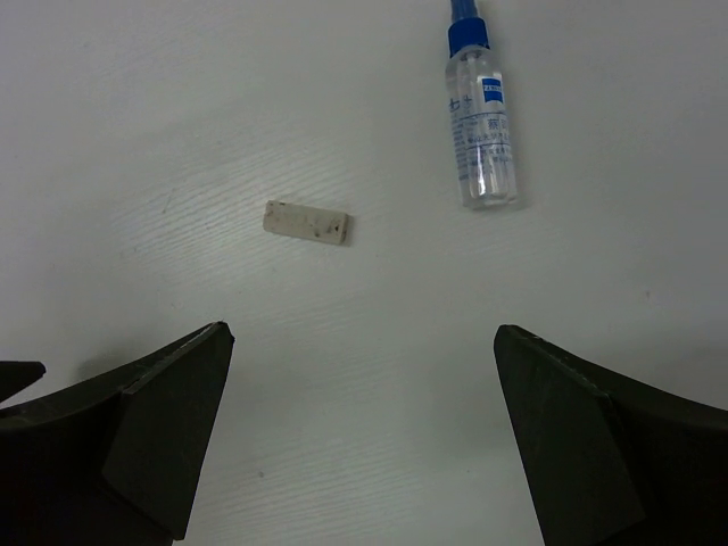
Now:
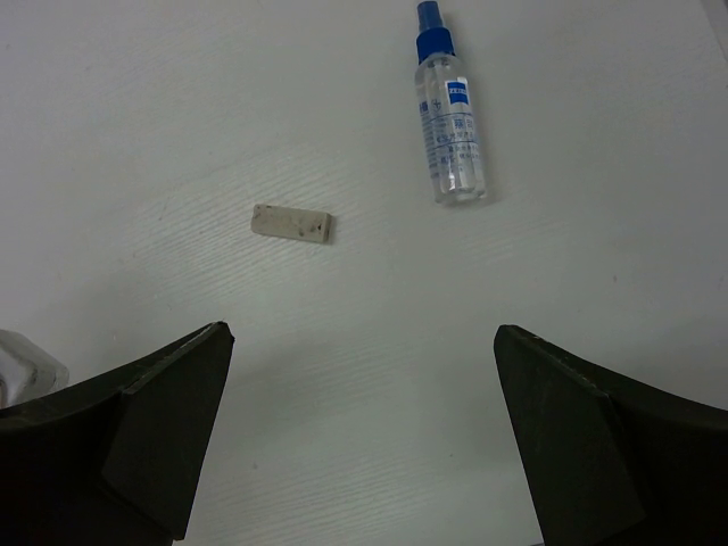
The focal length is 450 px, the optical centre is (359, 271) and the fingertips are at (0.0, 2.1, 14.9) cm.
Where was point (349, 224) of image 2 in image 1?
[369, 225]
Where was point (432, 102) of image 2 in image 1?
[464, 99]
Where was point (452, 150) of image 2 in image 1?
[484, 152]
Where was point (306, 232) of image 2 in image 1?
[322, 233]
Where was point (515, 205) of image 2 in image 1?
[547, 211]
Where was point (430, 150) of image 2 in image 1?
[460, 150]
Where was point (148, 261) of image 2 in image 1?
[150, 256]
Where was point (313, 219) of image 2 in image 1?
[330, 219]
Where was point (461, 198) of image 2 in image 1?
[490, 203]
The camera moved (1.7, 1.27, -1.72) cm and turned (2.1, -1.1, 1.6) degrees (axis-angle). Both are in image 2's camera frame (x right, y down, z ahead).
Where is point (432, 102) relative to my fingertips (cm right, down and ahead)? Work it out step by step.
In image 1: (464, 99)
Lens distortion: small
Without the rotation = (464, 99) rotated by (-2.1, 1.1, -1.6) degrees = (467, 114)
Parallax in x = 467 - 432 = 35 px
Pixels from centre = 467 - 359 = 108 px
Depth = (focal length · move right - pixels from centre · move ahead) / parallax = (450 · 1.7 - 108 · (-1.72)) / 35 = (765 - (-185.76)) / 35 = 950.76 / 35 = 27.2 cm
Right of the camera = (x - centre x) · depth / focal length = (432 - 359) · 27.2 / 450 = 4.4 cm
Down from the camera = (y - centre y) · depth / focal length = (102 - 271) · 27.2 / 450 = -10.2 cm
From the fingertips = (right, down, depth) - fingertips = (4.4, -10.2, 27.2) - (0.0, 2.1, 14.9) = (4.4, -12.3, 12.3) cm
Would the fingertips close on that exact spot? no
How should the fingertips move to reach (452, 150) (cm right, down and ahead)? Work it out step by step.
In image 1: (484, 152)
Lens distortion: small
Without the rotation = (484, 152) rotated by (-2.1, 1.1, -1.6) degrees = (489, 165)
Parallax in x = 489 - 452 = 37 px
Pixels from centre = 489 - 359 = 130 px
Depth = (focal length · move right - pixels from centre · move ahead) / parallax = (450 · 1.7 - 130 · (-1.72)) / 37 = (765 - (-223.6)) / 37 = 988.6 / 37 = 26.7 cm
Right of the camera = (x - centre x) · depth / focal length = (452 - 359) · 26.7 / 450 = 5.5 cm
Down from the camera = (y - centre y) · depth / focal length = (150 - 271) · 26.7 / 450 = -7.2 cm
From the fingertips = (right, down, depth) - fingertips = (5.5, -7.2, 26.7) - (0.0, 2.1, 14.9) = (5.5, -9.3, 11.8) cm
Would the fingertips close on that exact spot? no
